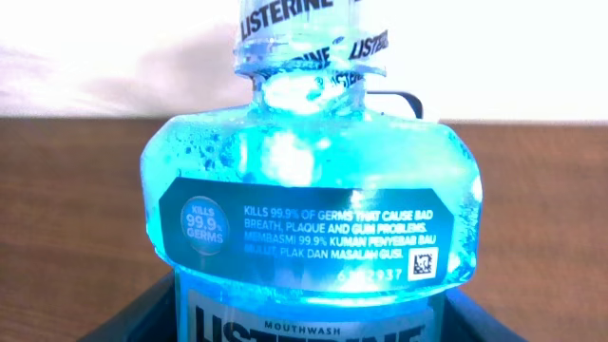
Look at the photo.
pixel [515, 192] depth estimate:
0.242 m.
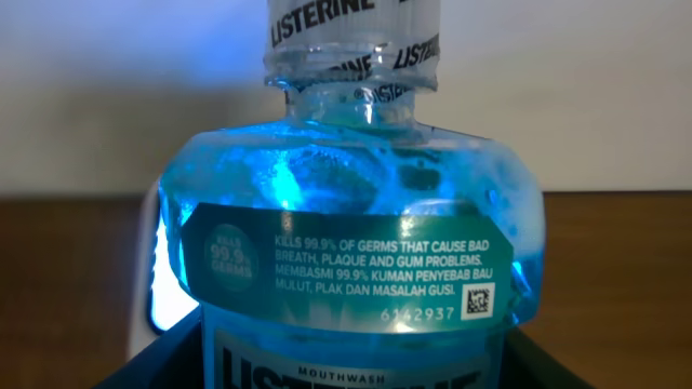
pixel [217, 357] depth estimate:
0.065 m.
